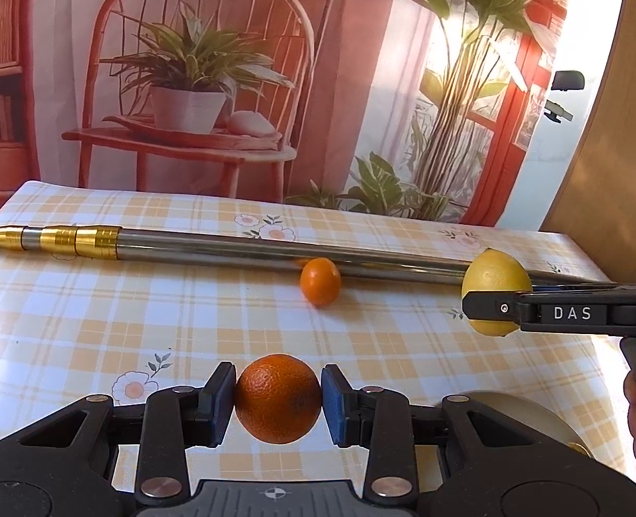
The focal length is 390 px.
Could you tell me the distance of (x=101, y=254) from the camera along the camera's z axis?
1.004 feet

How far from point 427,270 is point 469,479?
0.338m

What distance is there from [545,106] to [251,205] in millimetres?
878

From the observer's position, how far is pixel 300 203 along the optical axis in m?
0.805

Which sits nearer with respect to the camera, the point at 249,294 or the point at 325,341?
the point at 325,341

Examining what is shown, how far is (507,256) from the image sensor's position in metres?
0.257

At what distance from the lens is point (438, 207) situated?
826 mm

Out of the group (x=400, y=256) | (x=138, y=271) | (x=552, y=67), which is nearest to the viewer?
(x=138, y=271)

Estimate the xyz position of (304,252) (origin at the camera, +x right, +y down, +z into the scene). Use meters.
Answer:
(-0.012, -0.006, 0.352)

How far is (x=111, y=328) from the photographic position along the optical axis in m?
0.258

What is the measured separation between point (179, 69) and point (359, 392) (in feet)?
2.205

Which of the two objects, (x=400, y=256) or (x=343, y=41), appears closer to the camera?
(x=400, y=256)

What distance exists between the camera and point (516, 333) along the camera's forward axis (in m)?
0.367

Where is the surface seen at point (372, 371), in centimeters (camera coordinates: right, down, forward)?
(4.2, 8.6, 28.8)

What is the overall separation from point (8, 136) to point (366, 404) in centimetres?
85.8

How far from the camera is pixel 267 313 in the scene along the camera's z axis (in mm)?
313

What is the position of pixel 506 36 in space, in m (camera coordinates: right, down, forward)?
(0.383, -0.437, 0.618)

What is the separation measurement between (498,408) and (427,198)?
0.616 meters

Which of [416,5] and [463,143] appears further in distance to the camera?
[463,143]

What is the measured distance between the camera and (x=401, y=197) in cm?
81.3

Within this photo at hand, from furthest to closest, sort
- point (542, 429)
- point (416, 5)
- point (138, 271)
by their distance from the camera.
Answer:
point (416, 5) → point (138, 271) → point (542, 429)

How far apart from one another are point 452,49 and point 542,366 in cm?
57.9

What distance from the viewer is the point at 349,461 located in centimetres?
22.1
